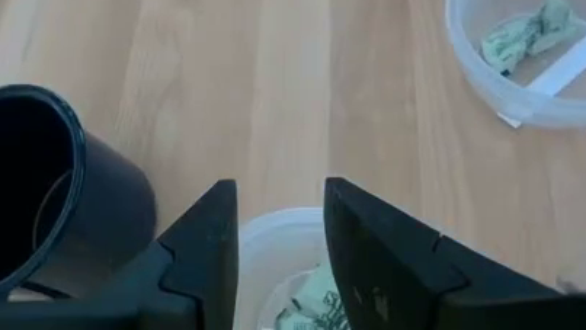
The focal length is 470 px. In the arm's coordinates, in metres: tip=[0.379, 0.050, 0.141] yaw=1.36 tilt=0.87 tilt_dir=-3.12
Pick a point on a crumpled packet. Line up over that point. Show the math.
Crumpled packet: at (310, 317)
Spot straight below the gripper: (334, 283)
Gap right in the picture ≈ -0.012 m
Gap up in the picture ≈ -0.017 m
Picture right, in the arm's axes = (cos(yaw), sin(yaw)) = (cos(1.36), sin(1.36)) = (0.209, 0.978)
Picture up, in the arm's axes = (-sin(yaw), cos(yaw)) = (-0.978, 0.209)
Move = gap right * picture right + gap up * picture up = -0.012 * (0.209, 0.978) + (-0.017) * (-0.978, 0.209) = (0.014, -0.015) m
New position = tip + move = (0.379, 0.050) + (0.014, -0.015) = (0.393, 0.035) m
Distance to move = sqrt(0.014^2 + (-0.015)^2) = 0.021 m
Lined up already (within 0.02 m)? 0.021 >= 0.02, so no
